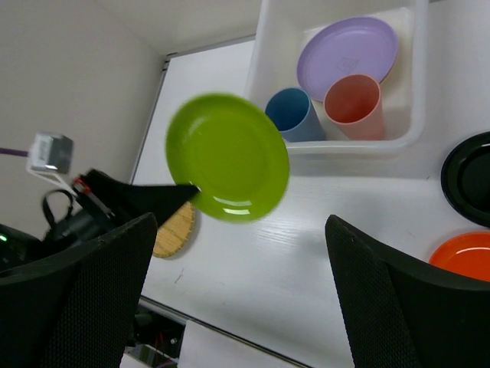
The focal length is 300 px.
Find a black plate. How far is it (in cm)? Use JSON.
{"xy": [465, 175], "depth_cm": 45.9}
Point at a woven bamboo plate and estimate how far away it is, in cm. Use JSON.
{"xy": [174, 233], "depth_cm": 73.0}
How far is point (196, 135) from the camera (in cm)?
34.7
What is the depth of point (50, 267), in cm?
8.2
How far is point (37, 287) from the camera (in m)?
0.07
